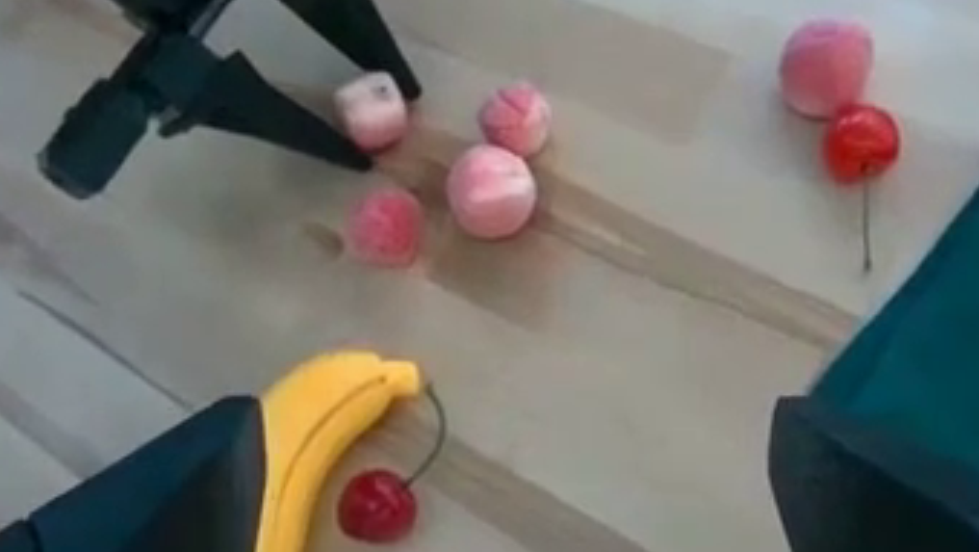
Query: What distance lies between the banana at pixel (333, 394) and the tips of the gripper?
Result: 213mm
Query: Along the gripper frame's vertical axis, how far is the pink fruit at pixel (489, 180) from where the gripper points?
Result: 29mm down
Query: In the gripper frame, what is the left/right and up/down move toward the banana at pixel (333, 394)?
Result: 53mm left / 91mm down
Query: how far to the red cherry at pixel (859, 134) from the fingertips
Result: 245mm
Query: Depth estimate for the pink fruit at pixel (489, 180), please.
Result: 330mm
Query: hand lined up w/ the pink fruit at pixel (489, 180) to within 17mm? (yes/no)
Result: No
